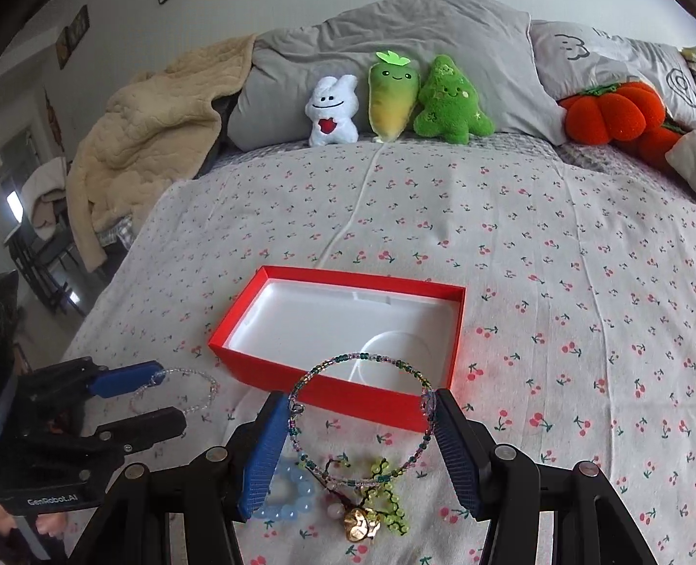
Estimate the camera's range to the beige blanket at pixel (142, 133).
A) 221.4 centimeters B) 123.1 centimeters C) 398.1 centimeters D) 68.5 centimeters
D
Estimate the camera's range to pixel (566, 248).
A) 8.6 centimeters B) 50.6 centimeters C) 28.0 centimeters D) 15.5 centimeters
C
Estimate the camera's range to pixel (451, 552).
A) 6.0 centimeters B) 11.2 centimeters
B
